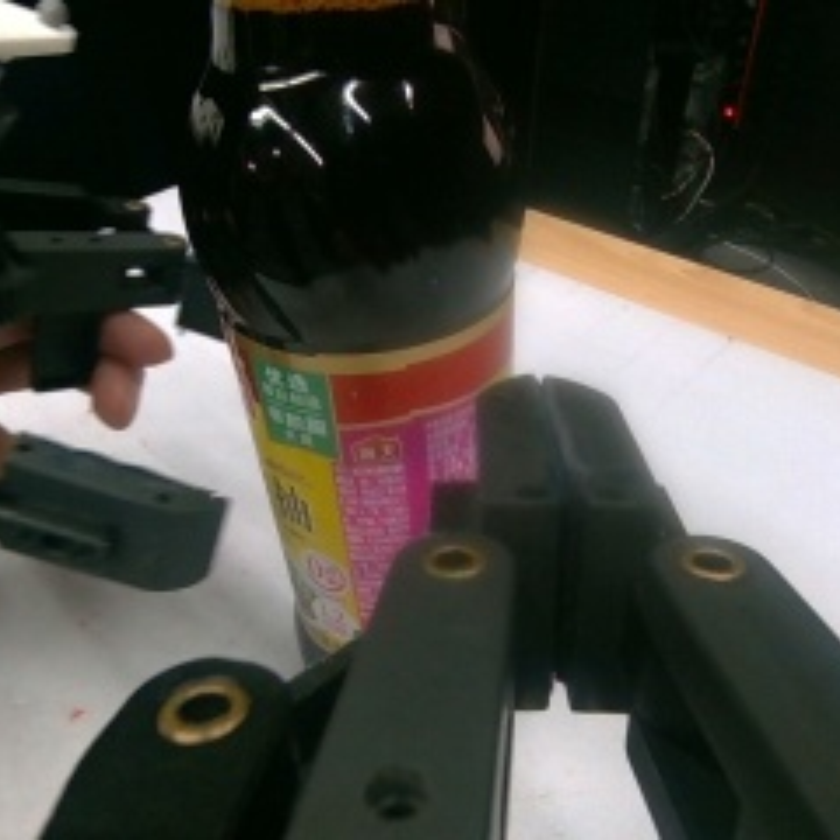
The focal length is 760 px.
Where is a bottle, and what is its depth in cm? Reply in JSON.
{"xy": [348, 183], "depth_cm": 11.9}
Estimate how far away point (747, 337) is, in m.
0.41
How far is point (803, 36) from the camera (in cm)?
166.6
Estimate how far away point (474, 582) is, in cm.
6.8
